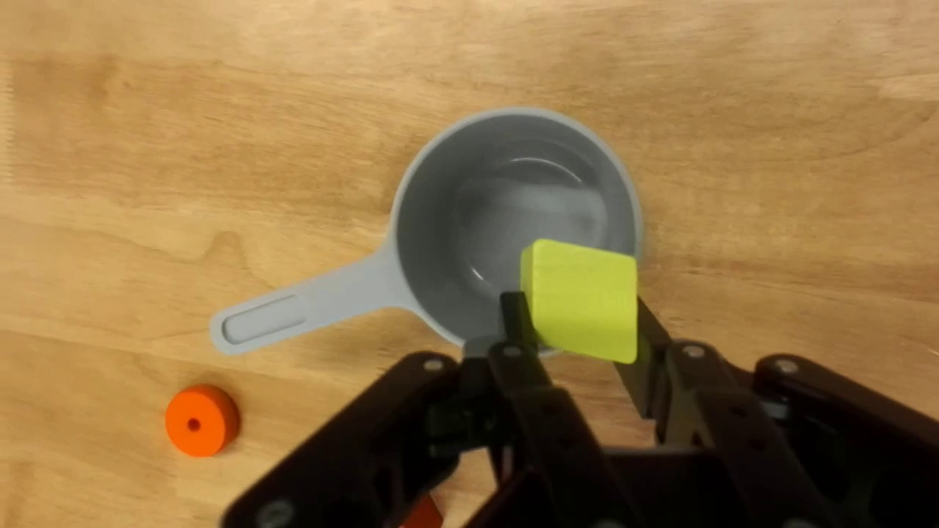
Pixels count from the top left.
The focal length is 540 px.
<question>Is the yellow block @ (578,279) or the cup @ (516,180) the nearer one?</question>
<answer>The yellow block</answer>
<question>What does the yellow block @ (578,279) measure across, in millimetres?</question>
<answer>33 millimetres</answer>
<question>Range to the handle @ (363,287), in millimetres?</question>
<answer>194 millimetres</answer>
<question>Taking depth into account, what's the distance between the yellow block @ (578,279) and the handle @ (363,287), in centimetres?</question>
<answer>8.0 centimetres</answer>
